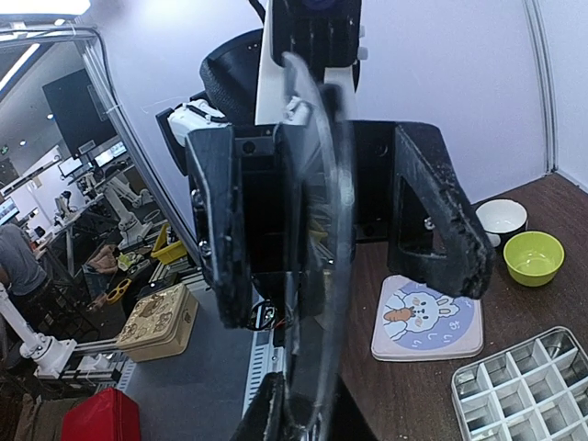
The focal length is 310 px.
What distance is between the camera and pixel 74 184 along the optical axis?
3.318 meters

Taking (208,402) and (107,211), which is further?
(107,211)

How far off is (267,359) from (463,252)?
540mm

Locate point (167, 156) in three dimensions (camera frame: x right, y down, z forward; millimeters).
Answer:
(-311, -146, 689)

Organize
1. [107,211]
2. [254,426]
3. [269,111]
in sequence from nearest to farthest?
[254,426], [269,111], [107,211]

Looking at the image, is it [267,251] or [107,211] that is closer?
[267,251]

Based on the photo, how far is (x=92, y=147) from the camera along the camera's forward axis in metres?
0.700

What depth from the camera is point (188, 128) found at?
360 mm

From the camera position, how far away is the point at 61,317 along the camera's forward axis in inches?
88.08

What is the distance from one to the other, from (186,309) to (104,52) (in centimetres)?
64.3

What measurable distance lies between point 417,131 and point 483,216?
535 millimetres

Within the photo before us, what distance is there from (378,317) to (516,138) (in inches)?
23.07

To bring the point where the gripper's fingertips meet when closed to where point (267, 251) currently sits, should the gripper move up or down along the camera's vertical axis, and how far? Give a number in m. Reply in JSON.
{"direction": "up", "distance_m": 0.040}

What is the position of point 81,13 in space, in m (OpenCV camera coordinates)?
(-0.441, -0.415, 0.429)

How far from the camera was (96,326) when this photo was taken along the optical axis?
7.628 feet

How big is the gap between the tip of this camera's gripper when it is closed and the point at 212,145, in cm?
8.5

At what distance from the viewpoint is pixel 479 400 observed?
11.27 inches

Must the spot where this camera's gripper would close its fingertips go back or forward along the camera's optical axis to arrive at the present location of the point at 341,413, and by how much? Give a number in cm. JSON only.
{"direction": "back", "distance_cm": 2.6}

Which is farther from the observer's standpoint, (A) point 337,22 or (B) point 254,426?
(A) point 337,22

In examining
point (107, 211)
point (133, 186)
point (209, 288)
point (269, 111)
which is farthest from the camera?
point (107, 211)

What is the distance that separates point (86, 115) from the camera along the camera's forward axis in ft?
2.202

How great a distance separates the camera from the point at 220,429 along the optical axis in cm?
43.2

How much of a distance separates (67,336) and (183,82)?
288.1 centimetres

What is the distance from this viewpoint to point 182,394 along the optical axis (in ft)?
1.710

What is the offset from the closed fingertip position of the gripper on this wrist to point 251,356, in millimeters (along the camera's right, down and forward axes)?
(-93, 213, 465)

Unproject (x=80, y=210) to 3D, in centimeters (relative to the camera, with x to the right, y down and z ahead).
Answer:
(-269.5, -9.0, 321.0)

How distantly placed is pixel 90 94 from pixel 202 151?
0.835 m
